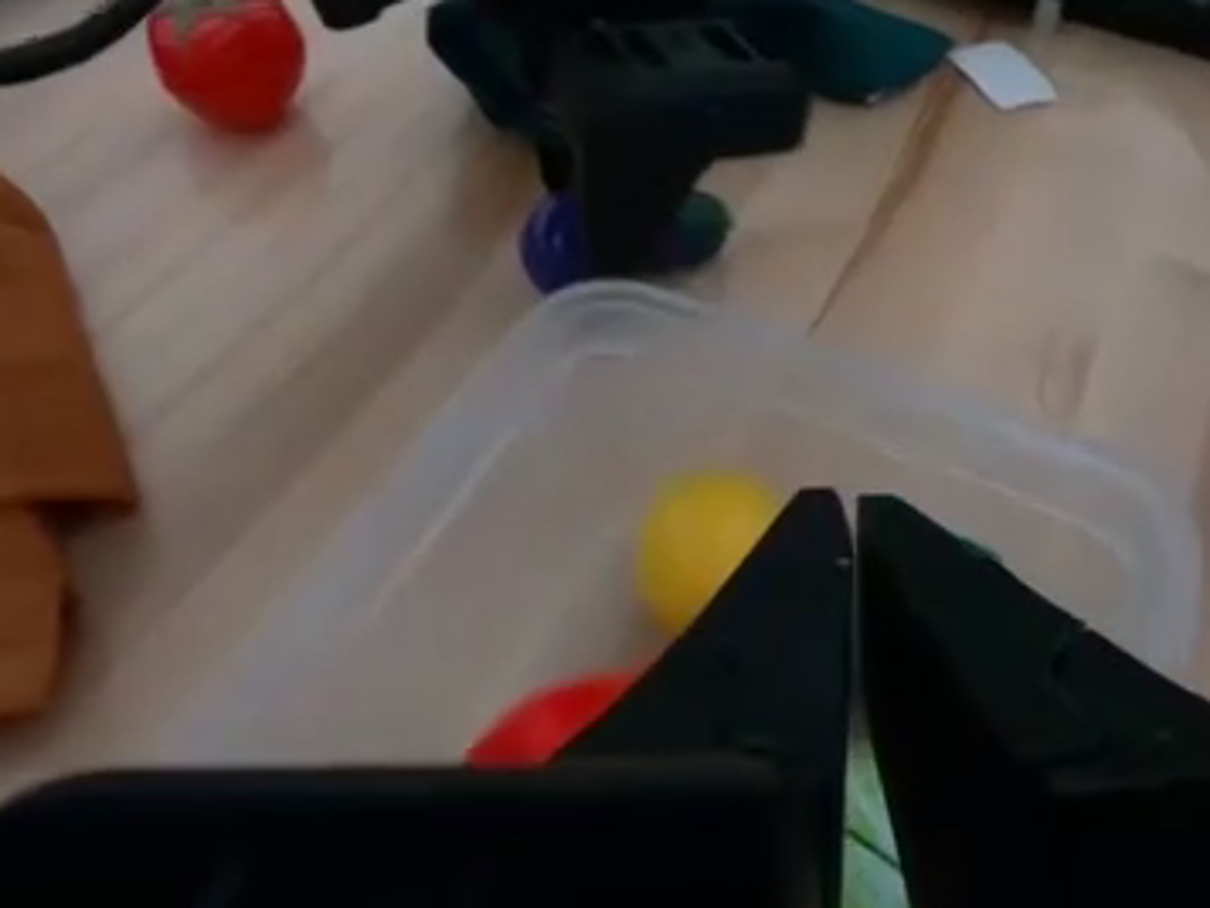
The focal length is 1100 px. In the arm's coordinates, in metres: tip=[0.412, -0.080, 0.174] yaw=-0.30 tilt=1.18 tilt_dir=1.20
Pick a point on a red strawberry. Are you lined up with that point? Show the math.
Red strawberry: at (229, 49)
Where the gripper would land if lowered straight down: below the image
Gap right in the image ~ -0.182 m
Gap up in the image ~ 0.305 m
Image right, in the arm's axes = (cos(yaw), sin(yaw)) = (cos(-0.30), sin(-0.30)) = (0.955, -0.296)
Image up, in the arm's axes = (-sin(yaw), cos(yaw)) = (0.296, 0.955)
Move = gap right * image right + gap up * image up = -0.182 * (0.955, -0.296) + 0.305 * (0.296, 0.955) = (-0.084, 0.345) m
New position = tip + move = (0.412, -0.080) + (-0.084, 0.345) = (0.328, 0.265) m
Length of the move = sqrt((-0.084)**2 + 0.345**2) = 0.355 m
Lined up (within 0.02 m)? 0.355 >= 0.02, so no
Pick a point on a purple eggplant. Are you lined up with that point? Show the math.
Purple eggplant: at (555, 246)
Where the gripper would land if lowered straight down: below the image
Gap right in the image ~ -0.053 m
Gap up in the image ~ 0.226 m
Image right, in the arm's axes = (cos(yaw), sin(yaw)) = (cos(-0.30), sin(-0.30)) = (0.955, -0.296)
Image up, in the arm's axes = (-sin(yaw), cos(yaw)) = (0.296, 0.955)
Move = gap right * image right + gap up * image up = -0.053 * (0.955, -0.296) + 0.226 * (0.296, 0.955) = (0.016, 0.232) m
New position = tip + move = (0.412, -0.080) + (0.016, 0.232) = (0.428, 0.152) m
Length of the move = sqrt(0.016**2 + 0.232**2) = 0.233 m
Lined up (within 0.02 m)? 0.233 >= 0.02, so no
